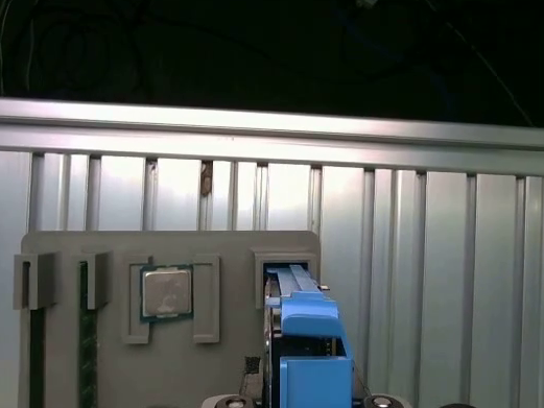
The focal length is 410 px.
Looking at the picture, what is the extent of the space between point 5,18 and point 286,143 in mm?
1165

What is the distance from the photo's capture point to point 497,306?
0.31 metres

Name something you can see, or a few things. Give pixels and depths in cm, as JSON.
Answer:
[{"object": "disk", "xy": [313, 367], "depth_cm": 11.3}, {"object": "ribbed desk", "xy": [468, 273], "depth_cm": 30.9}]

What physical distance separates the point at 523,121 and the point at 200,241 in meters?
1.17

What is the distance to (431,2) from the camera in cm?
116.7

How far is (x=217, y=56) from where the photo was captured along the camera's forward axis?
1.11 metres

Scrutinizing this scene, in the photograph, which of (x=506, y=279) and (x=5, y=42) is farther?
(x=5, y=42)

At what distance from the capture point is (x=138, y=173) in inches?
11.80

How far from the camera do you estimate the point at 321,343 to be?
0.13 metres

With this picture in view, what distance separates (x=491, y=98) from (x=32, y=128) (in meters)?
1.18

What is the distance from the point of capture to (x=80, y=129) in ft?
0.98

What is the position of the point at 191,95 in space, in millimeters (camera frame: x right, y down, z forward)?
(-211, -285, 1096)

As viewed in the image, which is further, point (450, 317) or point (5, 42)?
point (5, 42)

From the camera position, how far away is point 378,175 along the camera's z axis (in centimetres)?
30.9

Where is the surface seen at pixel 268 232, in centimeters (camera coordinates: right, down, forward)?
(-0.2, 2.0, 29.6)

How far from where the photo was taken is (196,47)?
3.642 ft

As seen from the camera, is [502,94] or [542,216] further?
[502,94]

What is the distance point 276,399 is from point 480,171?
0.27 metres
